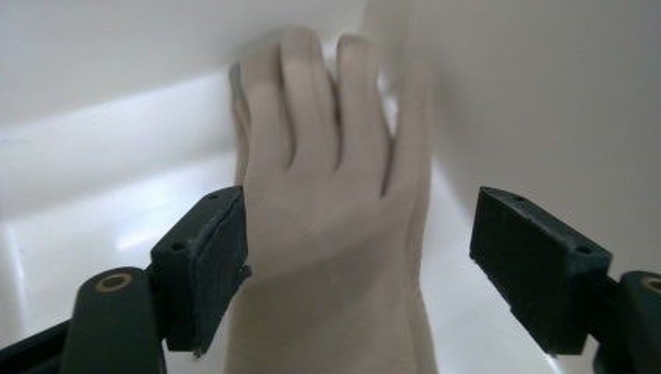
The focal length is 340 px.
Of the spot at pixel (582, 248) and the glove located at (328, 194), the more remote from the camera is the glove located at (328, 194).
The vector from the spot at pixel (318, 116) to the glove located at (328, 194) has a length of 0.05 metres.
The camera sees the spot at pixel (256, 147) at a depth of 0.18 metres.
